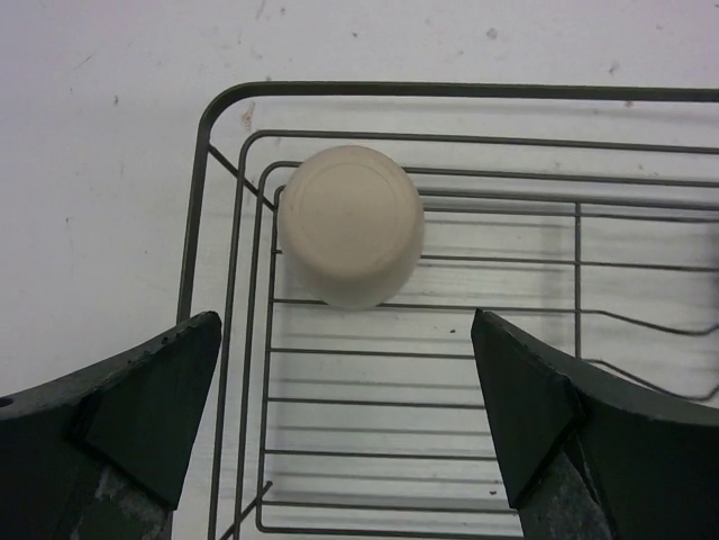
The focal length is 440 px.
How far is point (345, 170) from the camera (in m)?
0.166
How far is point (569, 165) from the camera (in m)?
0.304
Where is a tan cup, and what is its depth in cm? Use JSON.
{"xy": [351, 225], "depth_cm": 16.5}
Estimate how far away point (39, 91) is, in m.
0.306
